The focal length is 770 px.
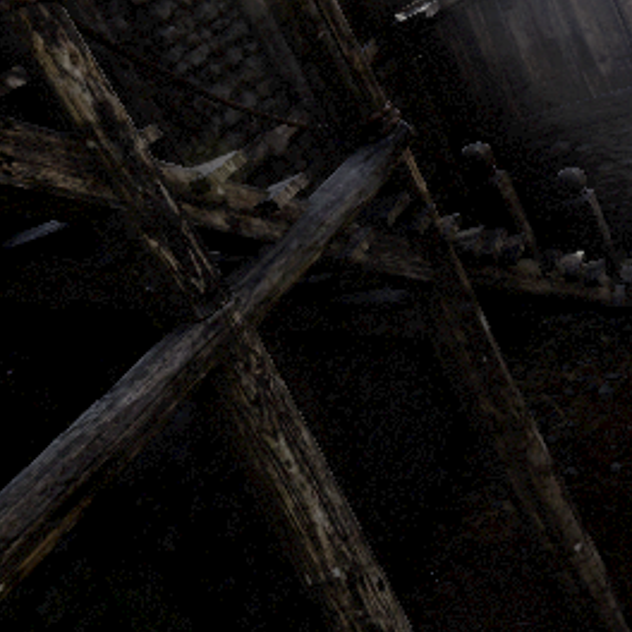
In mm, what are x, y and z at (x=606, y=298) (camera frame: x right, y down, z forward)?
(2878, -211, 8432)

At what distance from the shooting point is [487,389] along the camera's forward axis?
20.0 ft

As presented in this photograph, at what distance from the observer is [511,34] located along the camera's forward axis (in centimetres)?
1266

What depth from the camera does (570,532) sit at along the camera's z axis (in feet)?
21.8

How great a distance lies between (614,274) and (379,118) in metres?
4.69

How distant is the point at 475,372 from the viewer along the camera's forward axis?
604 centimetres

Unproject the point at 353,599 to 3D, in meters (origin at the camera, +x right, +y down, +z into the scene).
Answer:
(0.17, 1.51, 4.27)

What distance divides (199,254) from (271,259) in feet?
1.93

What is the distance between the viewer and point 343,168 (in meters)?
5.04

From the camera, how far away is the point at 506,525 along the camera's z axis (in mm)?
9004

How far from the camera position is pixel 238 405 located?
384 centimetres

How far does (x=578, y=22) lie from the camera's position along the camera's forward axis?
12.1 metres

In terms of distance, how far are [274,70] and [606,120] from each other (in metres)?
6.58

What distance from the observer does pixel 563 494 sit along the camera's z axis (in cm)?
657

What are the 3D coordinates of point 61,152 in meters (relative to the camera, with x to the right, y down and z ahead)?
(-1.12, -0.72, 3.20)
